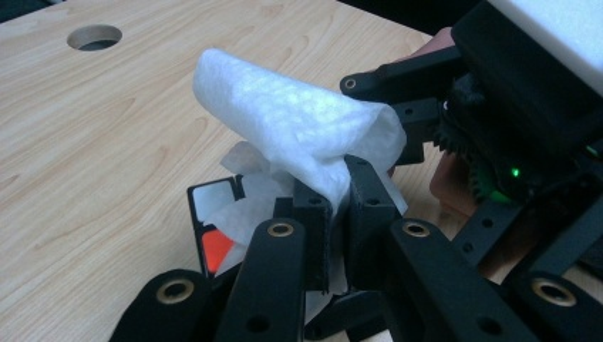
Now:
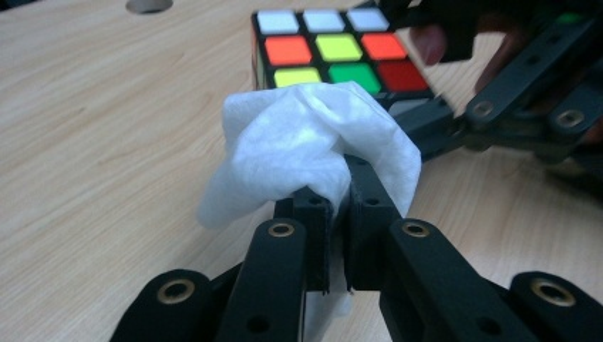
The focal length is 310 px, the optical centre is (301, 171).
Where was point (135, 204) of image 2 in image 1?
[81, 297]
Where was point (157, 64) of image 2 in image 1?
[104, 114]
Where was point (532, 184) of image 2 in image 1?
hidden
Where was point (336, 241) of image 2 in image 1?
on the gripper
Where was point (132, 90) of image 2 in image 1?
[77, 148]
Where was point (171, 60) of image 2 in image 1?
[121, 108]
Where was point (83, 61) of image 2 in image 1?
[16, 114]
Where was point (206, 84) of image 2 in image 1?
[161, 136]
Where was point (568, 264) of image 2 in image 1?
hidden
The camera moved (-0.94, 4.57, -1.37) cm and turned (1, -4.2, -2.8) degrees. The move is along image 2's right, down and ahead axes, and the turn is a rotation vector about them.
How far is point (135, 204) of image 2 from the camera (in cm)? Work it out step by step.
Same point in image 1: (81, 297)
Lens distortion: small
Corrected for the turn = (81, 297) rotated by (-1, 4.2, 2.8) degrees = (107, 287)
Disparity in y = 287 - 204 = 83 px
Pixels from centre = 287 - 171 = 116 px
Depth = (focal length * move down - pixels from centre * move ahead) / disparity = (310 * 4.57 - 116 * (-1.37)) / 83 = (1416.7 - (-158.92)) / 83 = 1575.62 / 83 = 19.0 cm
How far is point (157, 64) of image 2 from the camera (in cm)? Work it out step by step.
Same point in image 1: (104, 114)
Lens distortion: small
Corrected for the turn = (104, 114) rotated by (-1, 4.2, 2.8) degrees = (138, 113)
Disparity in y = 113 - 64 = 49 px
Pixels from centre = 113 - 171 = -58 px
Depth = (focal length * move down - pixels from centre * move ahead) / disparity = (310 * 4.57 - (-58) * (-1.37)) / 49 = (1416.7 - 79.46) / 49 = 1337.24 / 49 = 27.3 cm
